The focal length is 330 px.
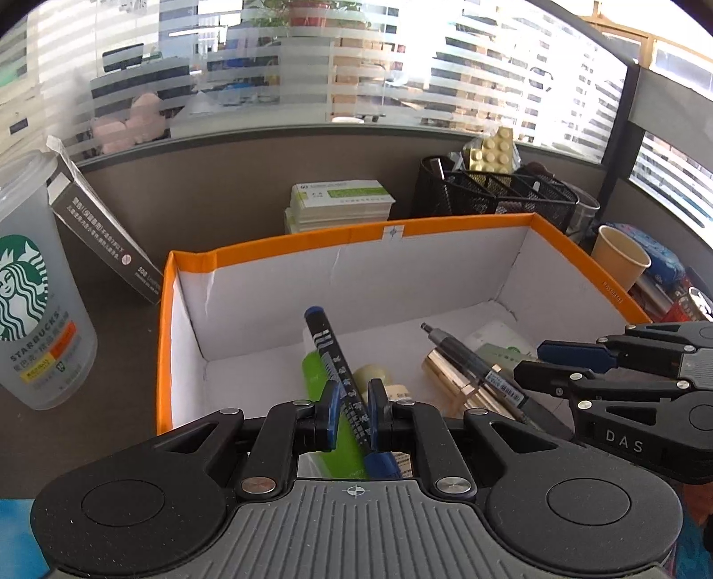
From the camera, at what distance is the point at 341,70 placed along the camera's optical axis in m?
0.264

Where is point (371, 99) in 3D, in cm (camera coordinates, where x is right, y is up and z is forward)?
(1.4, 21.3, 29.4)

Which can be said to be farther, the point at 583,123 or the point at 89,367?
the point at 583,123

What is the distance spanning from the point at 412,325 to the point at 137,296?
274mm

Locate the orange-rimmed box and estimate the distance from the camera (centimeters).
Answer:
[285,243], 19.2 centimeters

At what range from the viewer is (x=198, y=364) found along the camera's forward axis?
8.24 inches

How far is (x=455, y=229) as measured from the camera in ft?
0.769

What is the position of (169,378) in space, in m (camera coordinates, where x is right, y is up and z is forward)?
(-0.083, -0.031, 0.127)

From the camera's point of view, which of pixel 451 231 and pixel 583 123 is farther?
pixel 583 123

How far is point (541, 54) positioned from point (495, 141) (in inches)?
5.91

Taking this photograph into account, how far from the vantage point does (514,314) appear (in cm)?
30.9

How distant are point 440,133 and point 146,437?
1.333ft

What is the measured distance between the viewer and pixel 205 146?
0.268 m

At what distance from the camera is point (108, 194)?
0.254 m

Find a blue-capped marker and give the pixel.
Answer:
(343, 383)

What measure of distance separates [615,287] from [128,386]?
388 mm

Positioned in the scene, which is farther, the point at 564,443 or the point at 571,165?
the point at 571,165

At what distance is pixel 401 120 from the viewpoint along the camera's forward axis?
318 millimetres

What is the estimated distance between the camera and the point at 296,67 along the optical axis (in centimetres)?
25.0
